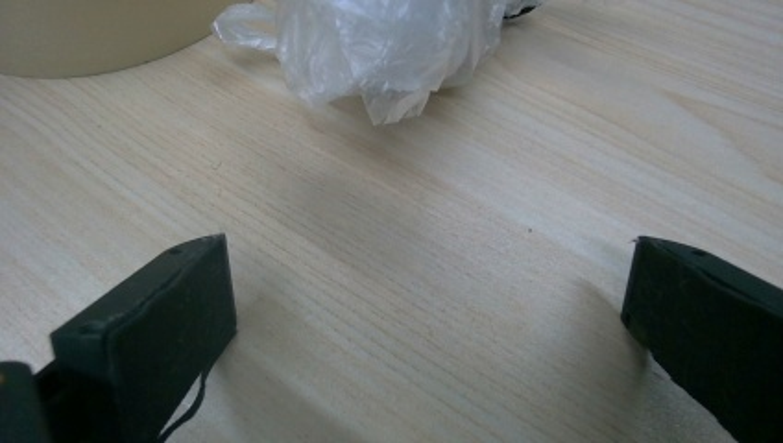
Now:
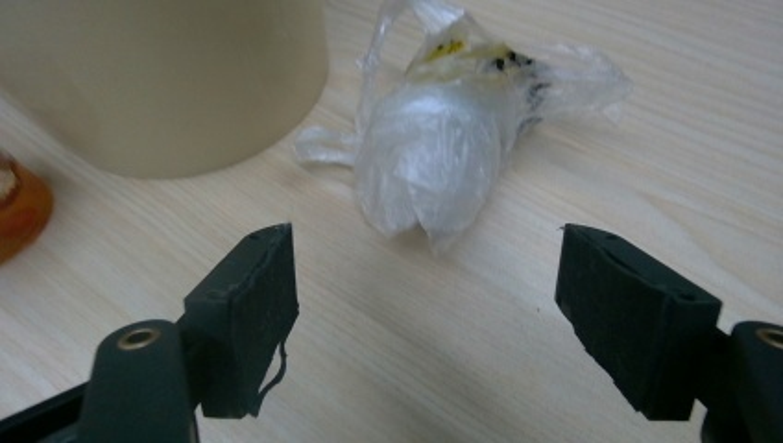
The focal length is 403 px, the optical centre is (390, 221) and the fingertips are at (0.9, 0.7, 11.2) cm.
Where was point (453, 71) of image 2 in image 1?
out of view
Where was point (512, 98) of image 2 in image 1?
out of view
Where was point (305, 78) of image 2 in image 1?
out of view
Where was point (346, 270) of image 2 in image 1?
[280, 182]
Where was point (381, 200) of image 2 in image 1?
[307, 59]
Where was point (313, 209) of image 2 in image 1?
[243, 111]
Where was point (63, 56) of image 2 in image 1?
out of view
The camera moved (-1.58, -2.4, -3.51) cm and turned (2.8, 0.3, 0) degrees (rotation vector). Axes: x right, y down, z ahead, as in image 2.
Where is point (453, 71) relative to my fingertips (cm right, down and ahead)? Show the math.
Match in image 1: out of view, so can't triangulate
Estimated depth ≈ 13.3 cm
Right of the camera = (x - centre x) · depth / focal length = (453 - 390) · 13.3 / 403 = 2.1 cm
Down from the camera = (y - centre y) · depth / focal length = (71 - 221) · 13.3 / 403 = -5.0 cm
From the fingertips = (right, down, depth) - fingertips = (2.1, -5.0, 13.3) - (0.9, 0.7, 11.2) = (1.2, -5.7, 2.1) cm
Between the fingers? no
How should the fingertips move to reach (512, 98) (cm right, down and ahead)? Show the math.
Match in image 1: out of view, so can't triangulate
Estimated depth ≈ 14.0 cm
Right of the camera = (x - centre x) · depth / focal length = (512 - 390) · 14.0 / 403 = 4.2 cm
Down from the camera = (y - centre y) · depth / focal length = (98 - 221) · 14.0 / 403 = -4.3 cm
From the fingertips = (right, down, depth) - fingertips = (4.2, -4.3, 14.0) - (0.9, 0.7, 11.2) = (3.3, -5.0, 2.8) cm
Between the fingers? no
